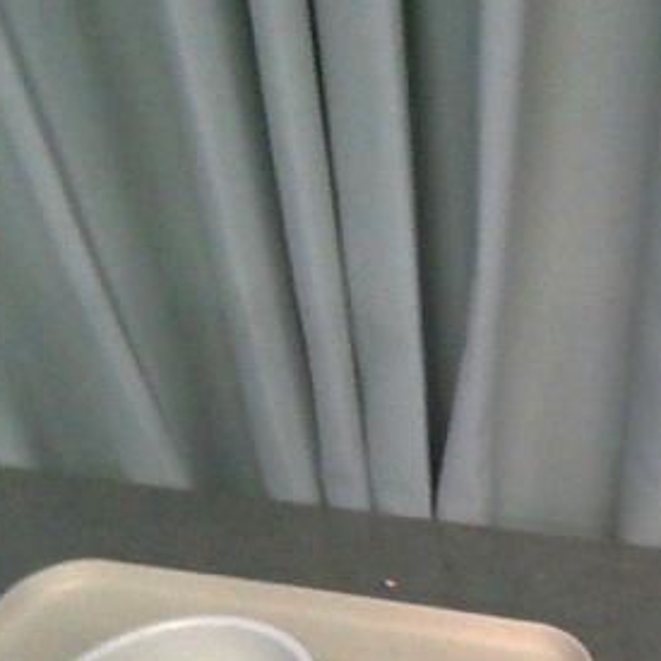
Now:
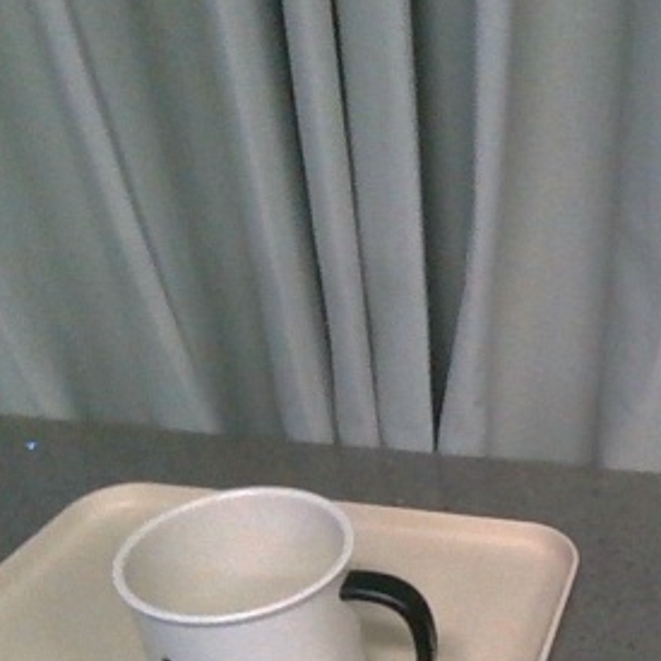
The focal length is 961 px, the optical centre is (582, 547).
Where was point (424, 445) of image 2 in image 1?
[420, 510]
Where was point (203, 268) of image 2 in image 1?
[169, 307]
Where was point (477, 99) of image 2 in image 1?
[481, 126]
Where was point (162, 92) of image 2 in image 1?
[115, 109]
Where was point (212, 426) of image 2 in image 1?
[184, 480]
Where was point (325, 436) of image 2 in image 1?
[310, 496]
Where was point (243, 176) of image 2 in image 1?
[209, 210]
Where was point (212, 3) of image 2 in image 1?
[166, 9]
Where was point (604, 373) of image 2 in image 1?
[626, 438]
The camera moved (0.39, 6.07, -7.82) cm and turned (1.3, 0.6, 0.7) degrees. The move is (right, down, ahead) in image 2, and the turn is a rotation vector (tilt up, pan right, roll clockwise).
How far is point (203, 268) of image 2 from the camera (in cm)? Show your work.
Match in image 1: (169, 307)
Lens distortion: small
Without the rotation = (169, 307) rotated by (-1.3, -0.6, -0.7) degrees = (156, 334)
Parallax in y = 334 − 268 = 66 px
Pixels from centre = 334 − 547 = -213 px
Depth = (focal length × move down − pixels from centre × move ahead) ÷ parallax = (961 × 6.07 − (-213) × (-7.82)) ÷ 66 = (5833.27 − 1665.66) ÷ 66 = 4167.61 ÷ 66 = 63.1 cm
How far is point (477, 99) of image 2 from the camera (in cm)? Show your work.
Match in image 1: (481, 126)
Lens distortion: small
Without the rotation = (481, 126) rotated by (-1.3, -0.6, -0.7) degrees = (467, 153)
Parallax in y = 153 − 99 = 54 px
Pixels from centre = 153 − 547 = -394 px
Depth = (focal length × move down − pixels from centre × move ahead) ÷ parallax = (961 × 6.07 − (-394) × (-7.82)) ÷ 54 = (5833.27 − 3081.08) ÷ 54 = 2752.19 ÷ 54 = 51.0 cm
